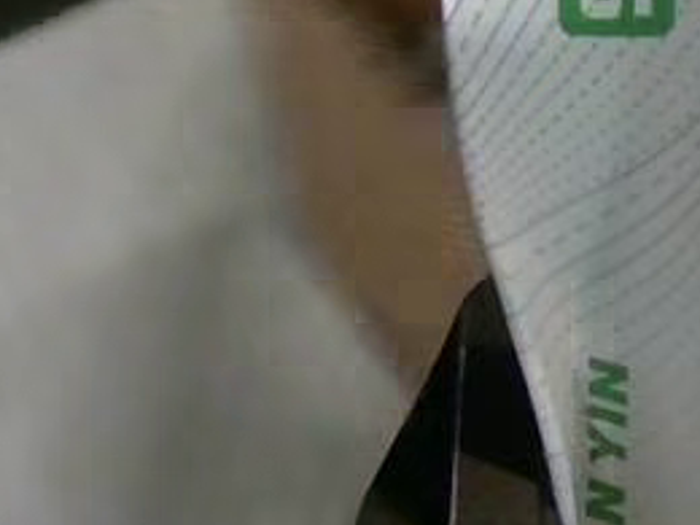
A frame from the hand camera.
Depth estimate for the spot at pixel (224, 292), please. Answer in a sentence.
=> Along the camera's viewing axis, the spot at pixel (224, 292) is 0.816 meters out.
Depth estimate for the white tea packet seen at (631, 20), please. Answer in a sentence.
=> Along the camera's viewing axis, the white tea packet seen at (631, 20) is 0.062 meters out.
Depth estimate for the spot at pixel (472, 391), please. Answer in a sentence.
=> Along the camera's viewing axis, the spot at pixel (472, 391) is 0.075 meters out.
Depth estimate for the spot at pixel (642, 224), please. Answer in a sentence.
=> Along the camera's viewing axis, the spot at pixel (642, 224) is 0.063 meters out.
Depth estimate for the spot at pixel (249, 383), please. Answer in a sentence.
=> Along the camera's viewing axis, the spot at pixel (249, 383) is 0.797 meters out.
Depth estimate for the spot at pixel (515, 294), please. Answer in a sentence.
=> Along the camera's viewing axis, the spot at pixel (515, 294) is 0.067 meters out.
